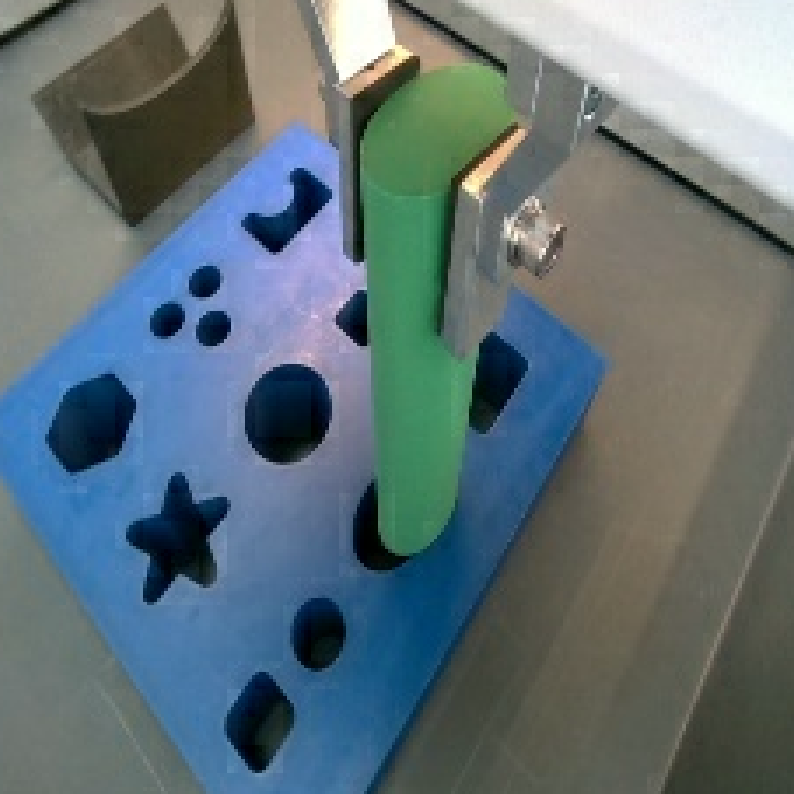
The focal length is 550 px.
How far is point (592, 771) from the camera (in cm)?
24.6
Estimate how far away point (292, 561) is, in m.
0.24
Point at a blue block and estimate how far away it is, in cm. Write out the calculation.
Location: (197, 554)
Opposite edges: (76, 329), (463, 624)
Size in pixels = √((463 − 76)² + (624 − 329)²) = 487 px
Real size ≈ 22.7 cm
Depth = focal length × real size ÷ size in pixels = 550 × 22.7 ÷ 487 = 25.6 cm
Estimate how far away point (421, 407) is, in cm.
17.1
